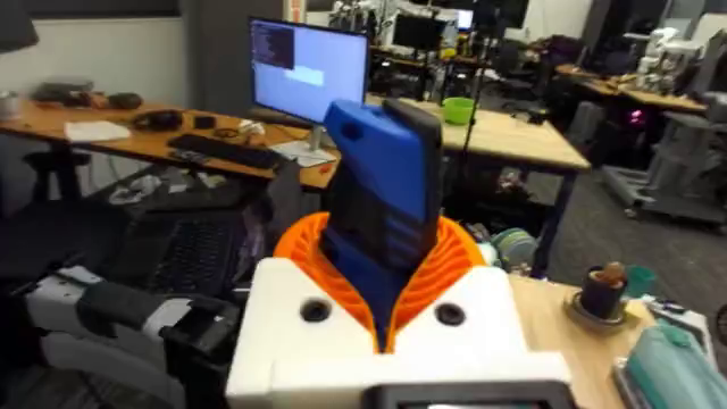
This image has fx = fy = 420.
Along the camera's viewing axis, the spot at x=635, y=16 is 596 centimeters out.
Looking at the spot at x=548, y=53 and the spot at x=6, y=227, the one further back is the spot at x=548, y=53.
The distance between the lens and the spot at x=3, y=105 is 167 centimeters.
The spot at x=216, y=100 sits 364 centimeters from the camera.
